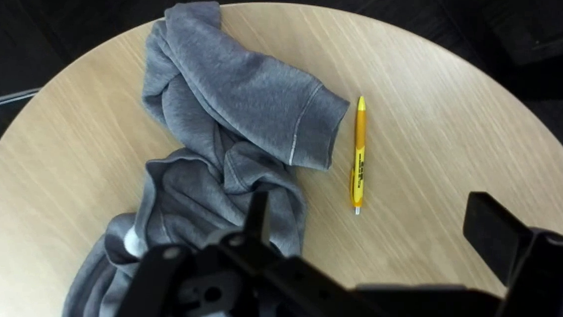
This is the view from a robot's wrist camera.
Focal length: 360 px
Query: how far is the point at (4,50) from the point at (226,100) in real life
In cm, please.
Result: 142.7 cm
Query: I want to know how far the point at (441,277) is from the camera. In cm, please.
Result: 42.8 cm
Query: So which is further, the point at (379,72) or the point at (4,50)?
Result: the point at (4,50)
